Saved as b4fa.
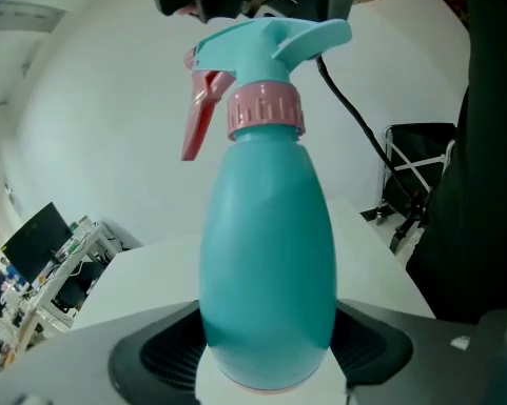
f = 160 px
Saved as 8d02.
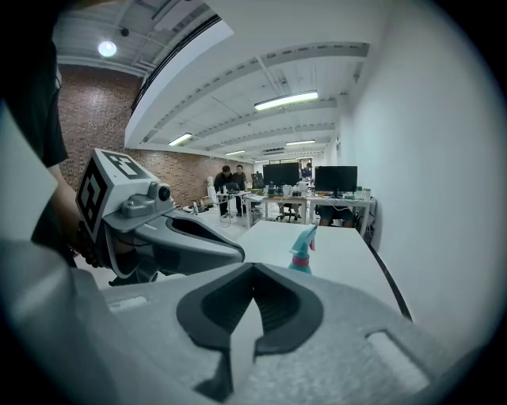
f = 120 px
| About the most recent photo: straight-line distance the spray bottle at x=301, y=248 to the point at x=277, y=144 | 4800 mm |
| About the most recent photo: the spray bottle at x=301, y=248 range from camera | 168 mm |
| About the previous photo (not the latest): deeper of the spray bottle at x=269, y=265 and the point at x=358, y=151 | The point at x=358, y=151 |
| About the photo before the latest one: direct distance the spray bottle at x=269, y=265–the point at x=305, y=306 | 20 mm |
